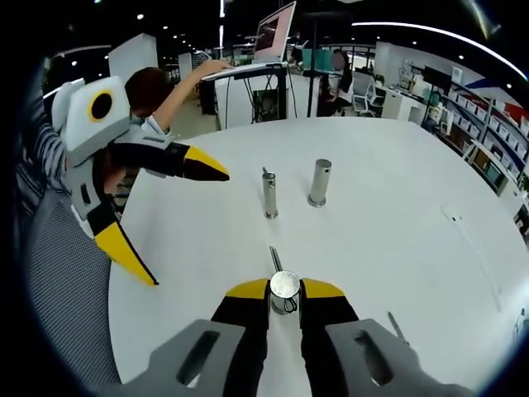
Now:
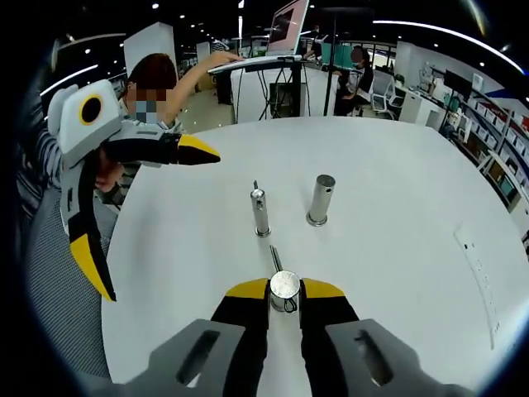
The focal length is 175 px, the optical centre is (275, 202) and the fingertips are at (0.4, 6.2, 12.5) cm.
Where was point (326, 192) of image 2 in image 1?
[325, 172]
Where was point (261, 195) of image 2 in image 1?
[272, 176]
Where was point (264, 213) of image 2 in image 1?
[272, 194]
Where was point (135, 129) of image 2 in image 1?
[142, 134]
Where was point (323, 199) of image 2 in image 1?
[322, 180]
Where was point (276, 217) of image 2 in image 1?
[280, 204]
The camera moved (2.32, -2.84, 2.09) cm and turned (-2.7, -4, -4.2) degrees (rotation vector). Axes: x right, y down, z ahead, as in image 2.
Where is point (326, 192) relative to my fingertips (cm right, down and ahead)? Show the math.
Same point in image 1: (325, 172)
Lens distortion: small
Corrected for the turn = (325, 172) rotated by (2.7, 4, 4.2) degrees = (341, 167)
Parallax in y = 167 − 192 = -25 px
Pixels from centre = 167 − 202 = -35 px
Depth = (focal length × move down − pixels from centre × move ahead) / parallax = (175 × (-2.84) − (-35) × 2.09) / (-25) = (-497 − (-73.15)) / (-25) = -423.85 / (-25) = 17.0 cm
Right of the camera ≈ 5.2 cm
Down from the camera ≈ -1.0 cm
Offset = (right, down, depth) − fingertips = (5.2, -1.0, 17.0) − (0.4, 6.2, 12.5) = (4.8, -7.2, 4.5) cm
Between the fingers? no
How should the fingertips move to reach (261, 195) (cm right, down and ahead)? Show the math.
Same point in image 1: (272, 176)
Lens distortion: small
Corrected for the turn = (272, 176) rotated by (2.7, 4, 4.2) degrees = (286, 168)
Parallax in y = 168 − 195 = -27 px
Pixels from centre = 168 − 202 = -34 px
Depth = (focal length × move down − pixels from centre × move ahead) / parallax = (175 × (-2.84) − (-34) × 2.09) / (-27) = (-497 − (-71.06)) / (-27) = -425.94 / (-27) = 15.8 cm
Right of the camera = (x − centre x) × depth / focal length = (261 − 275) × 15.8 / 175 = -1.3 cm
Down from the camera = (y − centre y) × depth / focal length = (195 − 202) × 15.8 / 175 = -0.6 cm
Offset = (right, down, depth) − fingertips = (-1.3, -0.6, 15.8) − (0.4, 6.2, 12.5) = (-1.7, -6.8, 3.3) cm
Between the fingers? no
